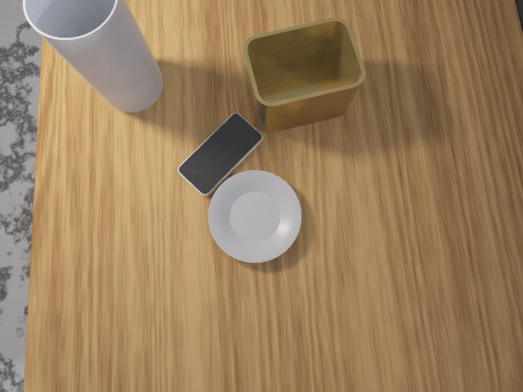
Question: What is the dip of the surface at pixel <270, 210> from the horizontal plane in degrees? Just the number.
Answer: 0

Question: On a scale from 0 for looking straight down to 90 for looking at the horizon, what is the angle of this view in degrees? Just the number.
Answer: 11

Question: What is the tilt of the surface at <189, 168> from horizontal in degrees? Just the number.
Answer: 0

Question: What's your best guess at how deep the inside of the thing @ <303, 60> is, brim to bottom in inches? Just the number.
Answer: 3.8

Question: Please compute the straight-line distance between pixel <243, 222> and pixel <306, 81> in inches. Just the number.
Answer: 10.6

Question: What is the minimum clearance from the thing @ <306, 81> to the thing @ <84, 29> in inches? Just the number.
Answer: 5.7

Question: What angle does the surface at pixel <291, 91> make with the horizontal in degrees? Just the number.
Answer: 0

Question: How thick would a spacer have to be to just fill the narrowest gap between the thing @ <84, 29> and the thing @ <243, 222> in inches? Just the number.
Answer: 7.6

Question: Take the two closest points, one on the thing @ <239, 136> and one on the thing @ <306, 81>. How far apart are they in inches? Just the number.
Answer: 0.2

